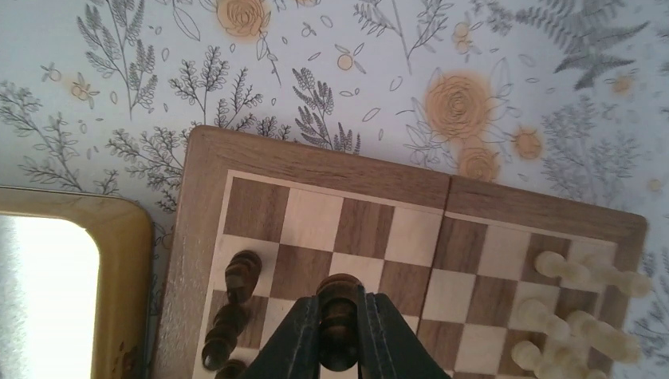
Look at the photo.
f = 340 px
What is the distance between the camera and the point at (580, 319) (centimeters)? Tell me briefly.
That's 21.0 cm.
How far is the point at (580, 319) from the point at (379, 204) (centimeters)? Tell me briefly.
roughly 14.9 cm
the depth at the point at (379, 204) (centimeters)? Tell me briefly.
The depth is 19.0 cm.
